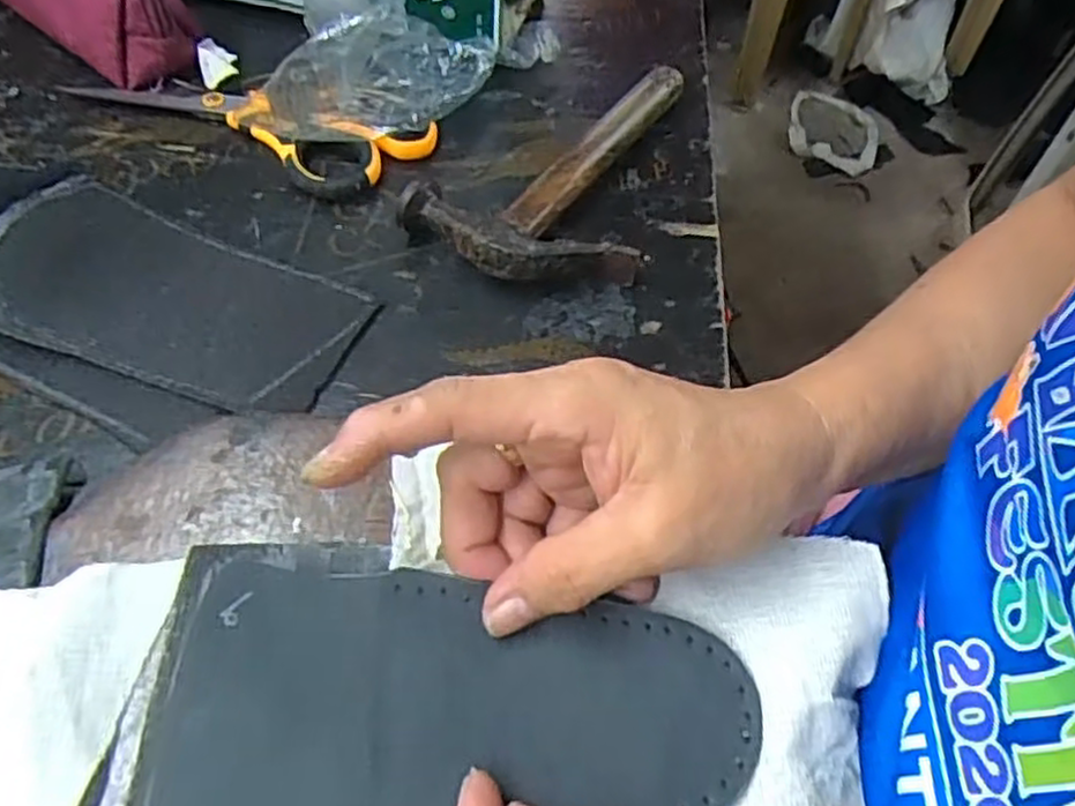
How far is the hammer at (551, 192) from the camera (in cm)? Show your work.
Edge pixels: (397, 223), (683, 86)
Physical size across the view ≈ 17.1 cm
Size in the image = sqrt((683 - 397)^2 + (223 - 86)^2) = 317 px
Focal length ≈ 820 px
Depth = focal length * physical size / size in the image = 820 * 17.1 / 317 = 44.2 cm
